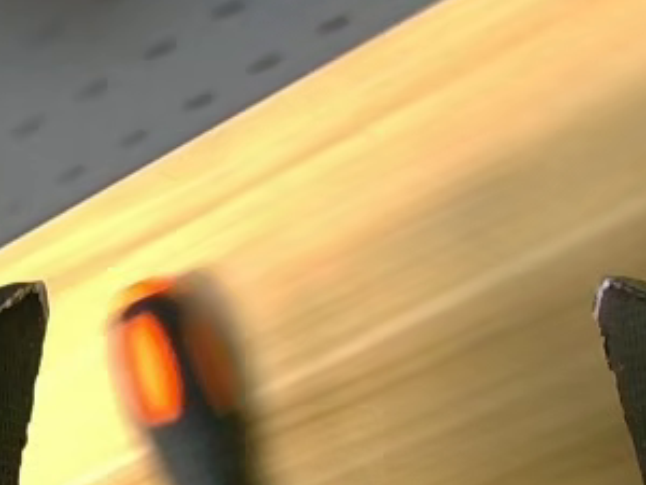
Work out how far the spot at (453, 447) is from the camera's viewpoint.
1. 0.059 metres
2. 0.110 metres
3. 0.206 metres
3. 0.206 metres
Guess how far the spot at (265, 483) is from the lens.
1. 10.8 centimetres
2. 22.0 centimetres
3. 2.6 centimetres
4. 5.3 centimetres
2. 22.0 centimetres
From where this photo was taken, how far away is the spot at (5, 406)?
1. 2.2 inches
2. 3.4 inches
2. 3.4 inches
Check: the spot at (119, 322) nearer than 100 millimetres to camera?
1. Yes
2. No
2. No
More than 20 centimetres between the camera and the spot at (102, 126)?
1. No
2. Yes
2. Yes
